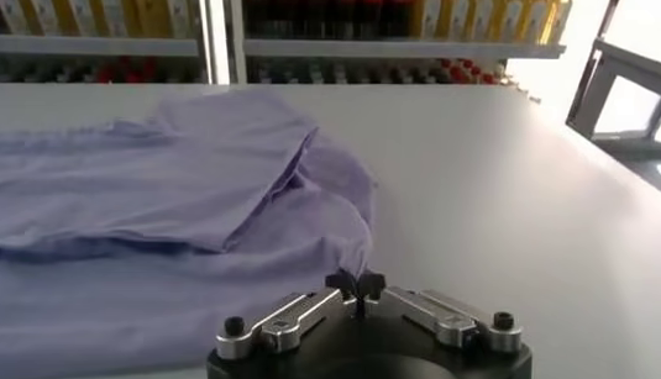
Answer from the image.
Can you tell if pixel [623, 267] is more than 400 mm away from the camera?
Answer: no
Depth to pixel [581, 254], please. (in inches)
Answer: 11.9 in
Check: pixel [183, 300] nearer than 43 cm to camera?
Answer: yes
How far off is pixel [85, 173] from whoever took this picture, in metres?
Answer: 0.350 m
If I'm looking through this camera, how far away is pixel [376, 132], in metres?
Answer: 0.460 m
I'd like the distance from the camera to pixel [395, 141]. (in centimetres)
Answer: 44.4 cm
